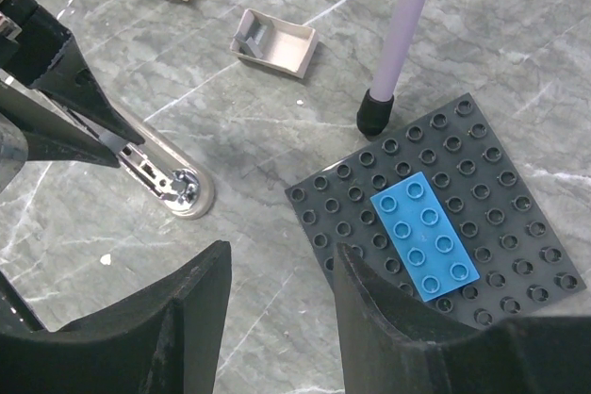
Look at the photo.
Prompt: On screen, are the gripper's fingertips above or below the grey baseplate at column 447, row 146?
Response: below

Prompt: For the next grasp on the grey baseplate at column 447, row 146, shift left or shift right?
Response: right

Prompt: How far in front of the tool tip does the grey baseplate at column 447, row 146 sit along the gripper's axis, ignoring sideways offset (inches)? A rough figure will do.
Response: 4

